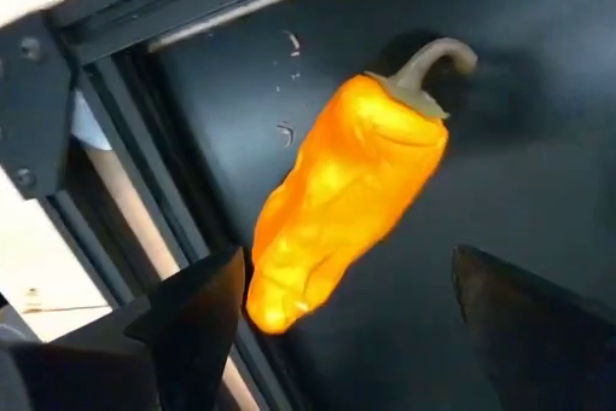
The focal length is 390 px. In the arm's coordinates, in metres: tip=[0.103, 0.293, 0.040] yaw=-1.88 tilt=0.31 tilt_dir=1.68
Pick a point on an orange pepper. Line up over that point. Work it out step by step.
Orange pepper: pixel (346, 200)
Spot straight below the gripper: (361, 242)
Error right in the picture ≈ -0.005 m
Error up in the picture ≈ 0.015 m
Picture right, in the arm's axes = (cos(yaw), sin(yaw)) = (cos(-1.88), sin(-1.88)) = (-0.304, -0.953)
Picture up, in the arm's axes = (-sin(yaw), cos(yaw)) = (0.953, -0.304)
Move = error right * picture right + error up * picture up = -0.005 * (-0.304, -0.953) + 0.015 * (0.953, -0.304) = (0.016, 0.000) m
Target = tip + move = (0.103, 0.293) + (0.016, 0.000) = (0.119, 0.293) m
Length of the move = sqrt(0.016^2 + 0.000^2) = 0.016 m
Lined up to begin with (within 0.02 m)? 0.016 < 0.02, so yes
